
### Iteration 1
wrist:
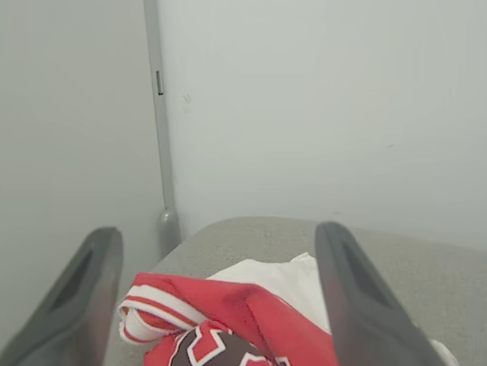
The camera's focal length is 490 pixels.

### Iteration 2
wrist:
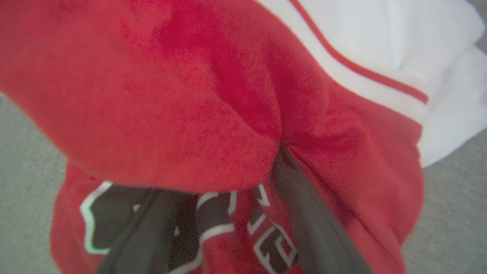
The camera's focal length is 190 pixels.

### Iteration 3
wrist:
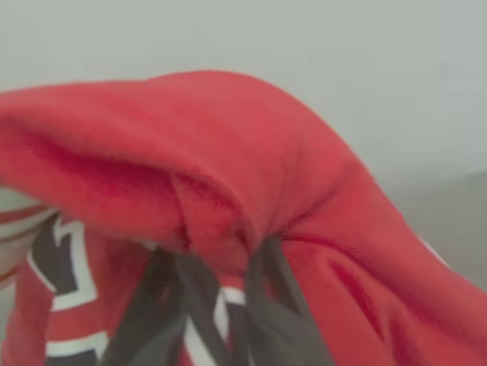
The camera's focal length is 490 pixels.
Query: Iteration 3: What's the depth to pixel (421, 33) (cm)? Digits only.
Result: 54.8
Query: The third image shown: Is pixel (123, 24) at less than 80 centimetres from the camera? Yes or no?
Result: yes
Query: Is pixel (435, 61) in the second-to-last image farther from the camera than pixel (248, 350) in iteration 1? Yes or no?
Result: no
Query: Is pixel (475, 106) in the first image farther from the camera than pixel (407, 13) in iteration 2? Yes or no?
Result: yes
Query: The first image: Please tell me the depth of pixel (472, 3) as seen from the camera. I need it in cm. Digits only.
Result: 55.3
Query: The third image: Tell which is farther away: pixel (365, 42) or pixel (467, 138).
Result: pixel (467, 138)
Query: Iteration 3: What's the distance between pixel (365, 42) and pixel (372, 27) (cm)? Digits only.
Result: 1.6
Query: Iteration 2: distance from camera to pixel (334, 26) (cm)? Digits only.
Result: 9.2
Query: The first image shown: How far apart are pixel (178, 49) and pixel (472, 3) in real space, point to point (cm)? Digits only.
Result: 39.5
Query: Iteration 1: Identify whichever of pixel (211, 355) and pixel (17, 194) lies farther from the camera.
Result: pixel (17, 194)
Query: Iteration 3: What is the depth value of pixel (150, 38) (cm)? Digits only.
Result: 44.0
